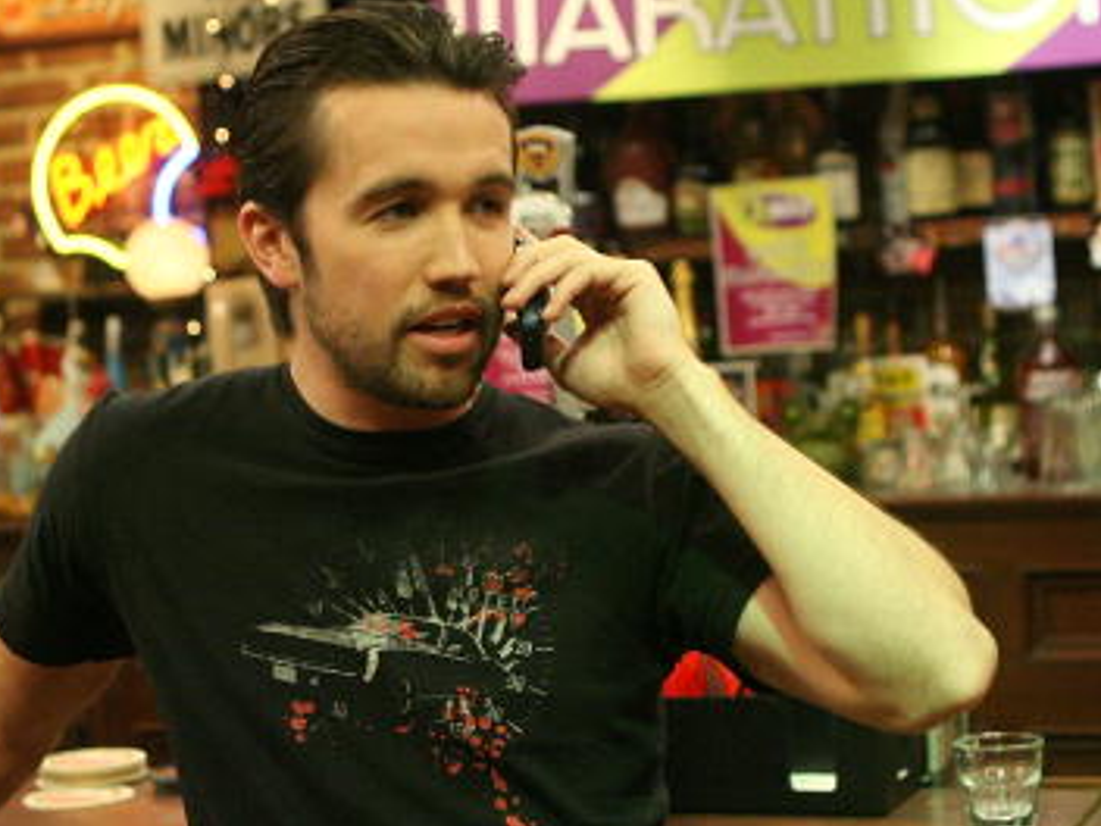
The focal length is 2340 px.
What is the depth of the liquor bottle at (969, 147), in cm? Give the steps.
Endpoints: (968, 87), (974, 211)
True size ≈ 25.6 cm
Size in pixels = √((974 - 968)² + (211 - 87)²) = 124 px
Distance from the camera = focal length · true size / size in pixels = 2340 · 25.6 / 124 = 483.1 cm
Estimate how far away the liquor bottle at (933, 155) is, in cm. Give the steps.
Endpoints: (923, 92), (934, 217)
True size ≈ 25.6 cm
Size in pixels = √((934 - 923)² + (217 - 92)²) = 125 px
Distance from the camera = focal length · true size / size in pixels = 2340 · 25.6 / 125 = 479.2 cm
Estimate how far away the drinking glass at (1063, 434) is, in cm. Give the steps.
Endpoints: (1058, 397), (1064, 485)
True size ≈ 17.0 cm
Size in pixels = √((1064 - 1058)² + (485 - 397)²) = 88 px
Distance from the camera = focal length · true size / size in pixels = 2340 · 17.0 / 88 = 452.0 cm
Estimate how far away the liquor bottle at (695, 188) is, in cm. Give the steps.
Endpoints: (705, 129), (684, 236)
True size ≈ 23.1 cm
Size in pixels = √((705 - 684)² + (236 - 129)²) = 109 px
Distance from the camera = focal length · true size / size in pixels = 2340 · 23.1 / 109 = 495.9 cm
